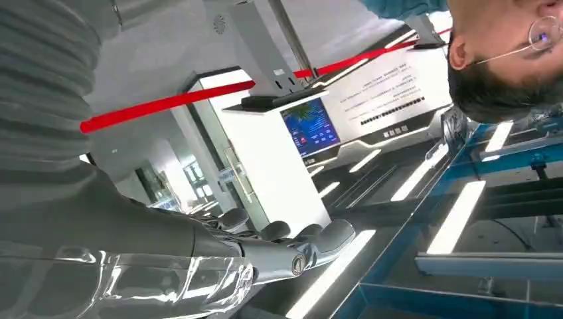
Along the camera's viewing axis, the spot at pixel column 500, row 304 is one hundred sixty-four centimetres out.
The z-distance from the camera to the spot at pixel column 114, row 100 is two hundred sixty-four centimetres.
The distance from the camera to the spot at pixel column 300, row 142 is five hundred thirty-seven centimetres.
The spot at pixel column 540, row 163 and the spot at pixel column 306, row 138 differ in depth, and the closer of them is the spot at pixel column 540, row 163.
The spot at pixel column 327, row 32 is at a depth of three hundred sixty-four centimetres.
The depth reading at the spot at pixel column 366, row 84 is five hundred forty-nine centimetres.
